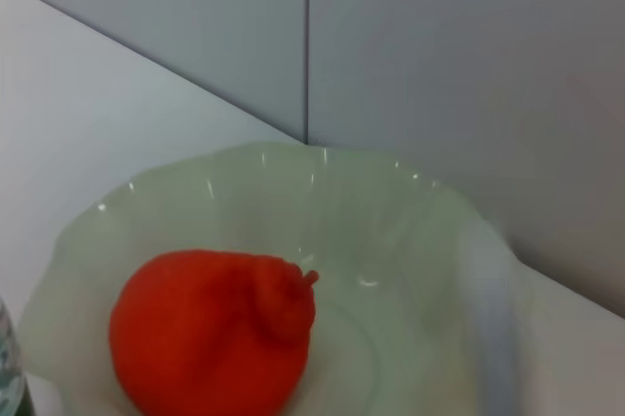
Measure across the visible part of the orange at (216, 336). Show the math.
True size: about 8.5 cm
Endpoints: (108, 336), (309, 336)
Apparent size = 309 - 108 = 201 px
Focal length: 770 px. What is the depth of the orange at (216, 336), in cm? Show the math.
Depth = focal length * true size / apparent size = 770 * 8.5 / 201 = 32.6 cm
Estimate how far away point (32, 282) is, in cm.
41.9
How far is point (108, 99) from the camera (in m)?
0.584
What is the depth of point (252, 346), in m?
0.326
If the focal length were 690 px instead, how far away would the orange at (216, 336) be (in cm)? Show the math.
Depth = focal length * true size / apparent size = 690 * 8.5 / 201 = 29.2 cm
